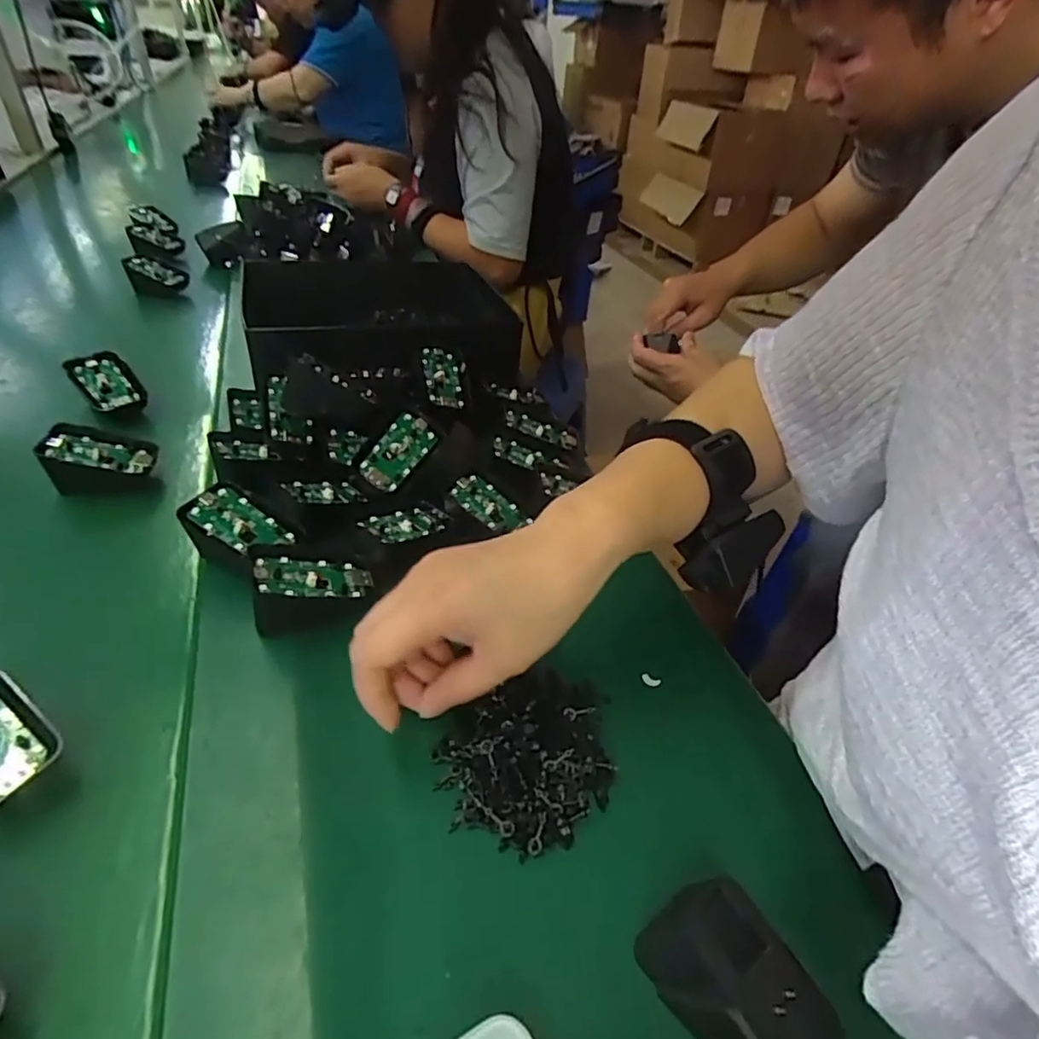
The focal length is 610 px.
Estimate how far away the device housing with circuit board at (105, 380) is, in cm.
52.1
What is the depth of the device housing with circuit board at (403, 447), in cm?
44.9
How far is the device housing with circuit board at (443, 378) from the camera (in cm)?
50.2
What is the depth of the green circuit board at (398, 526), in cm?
40.0
